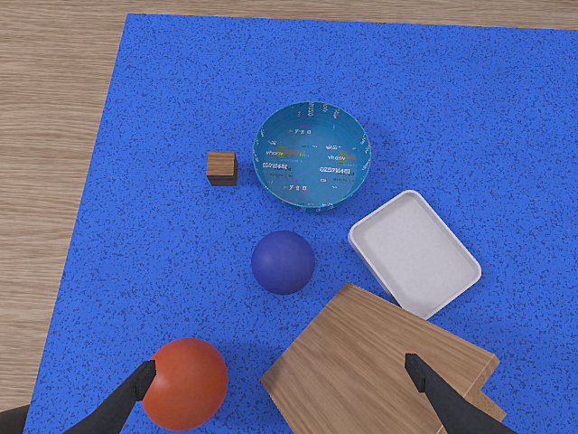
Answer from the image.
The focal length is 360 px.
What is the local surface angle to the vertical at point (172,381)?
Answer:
82°.
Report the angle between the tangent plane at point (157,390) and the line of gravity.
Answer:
70°.
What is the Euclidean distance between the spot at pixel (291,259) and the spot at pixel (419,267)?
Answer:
0.134 meters.
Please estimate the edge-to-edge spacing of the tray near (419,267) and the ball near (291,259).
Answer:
0.042 meters.
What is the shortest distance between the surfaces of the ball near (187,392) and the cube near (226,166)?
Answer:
0.149 meters.
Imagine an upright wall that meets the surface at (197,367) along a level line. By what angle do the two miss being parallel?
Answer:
53°.
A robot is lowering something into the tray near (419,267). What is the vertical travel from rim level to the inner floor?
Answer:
0.009 meters.
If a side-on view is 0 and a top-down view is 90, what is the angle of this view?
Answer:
72°.
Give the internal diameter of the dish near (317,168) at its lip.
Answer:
0.113 meters.
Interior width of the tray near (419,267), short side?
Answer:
0.080 meters.
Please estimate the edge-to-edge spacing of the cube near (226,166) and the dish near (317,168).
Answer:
0.018 meters.
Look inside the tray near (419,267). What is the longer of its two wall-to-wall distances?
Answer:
0.101 meters.
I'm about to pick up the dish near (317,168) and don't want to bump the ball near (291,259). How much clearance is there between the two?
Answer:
0.025 meters.
